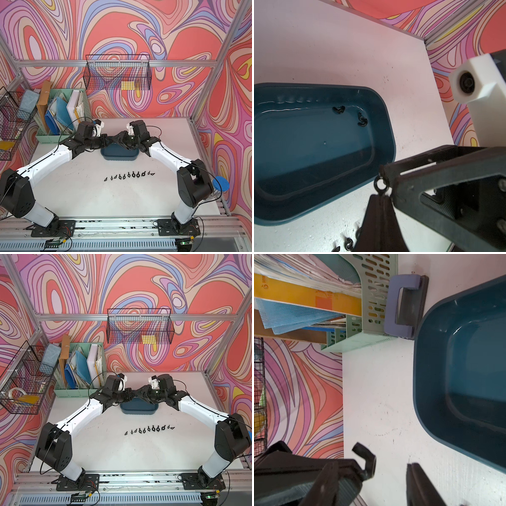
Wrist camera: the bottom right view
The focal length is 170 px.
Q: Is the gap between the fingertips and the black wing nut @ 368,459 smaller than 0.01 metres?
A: No
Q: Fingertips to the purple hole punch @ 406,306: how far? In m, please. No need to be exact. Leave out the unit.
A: 0.31
